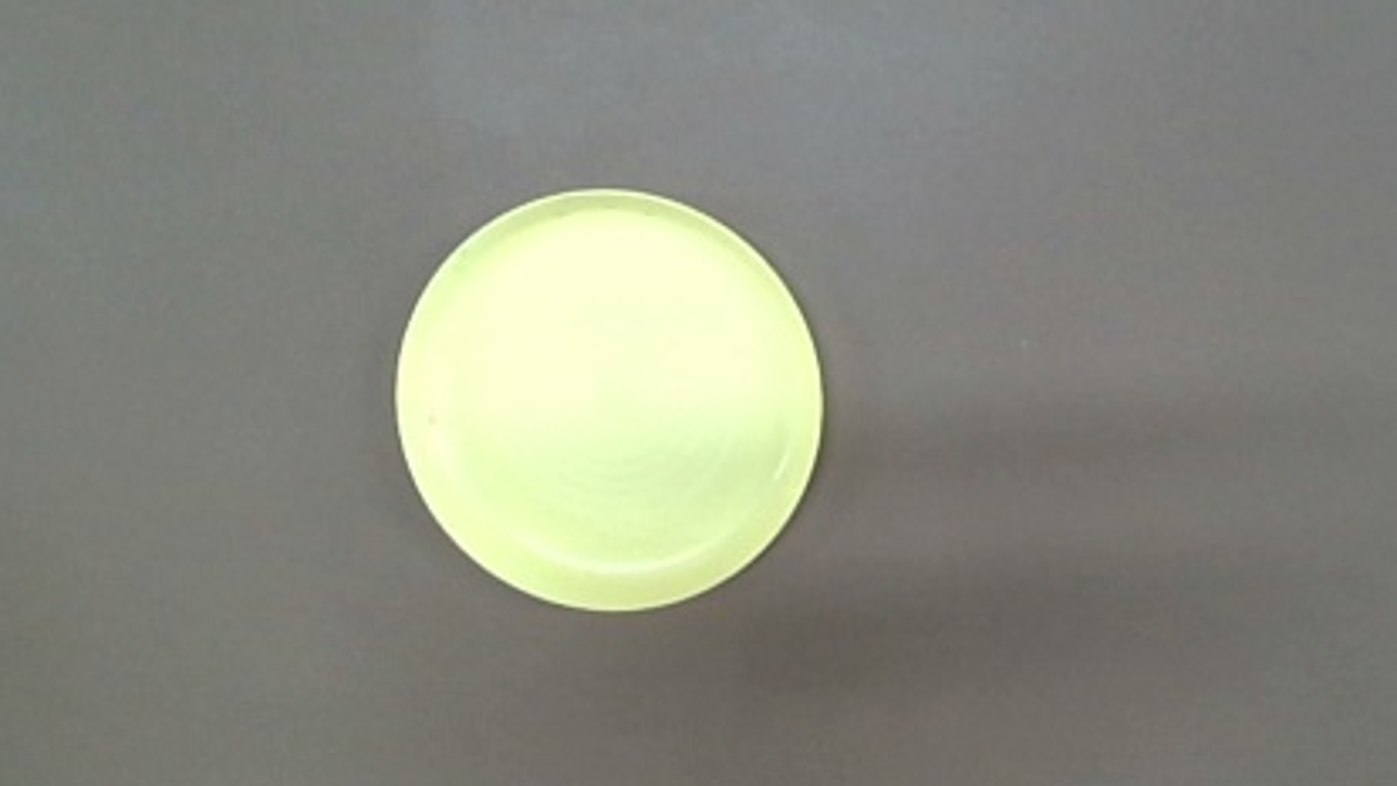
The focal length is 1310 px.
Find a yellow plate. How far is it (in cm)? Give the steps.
Location: (612, 393)
Endpoints: (458, 249), (761, 552)
Size in the image = √((761 − 458)² + (552 − 249)²) = 429 px
Physical size ≈ 18.8 cm
Distance from the camera = focal length × physical size / size in the image = 1310 × 18.8 / 429 = 57.4 cm
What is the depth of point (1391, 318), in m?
0.57
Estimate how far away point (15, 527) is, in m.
0.60
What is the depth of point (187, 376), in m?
0.59
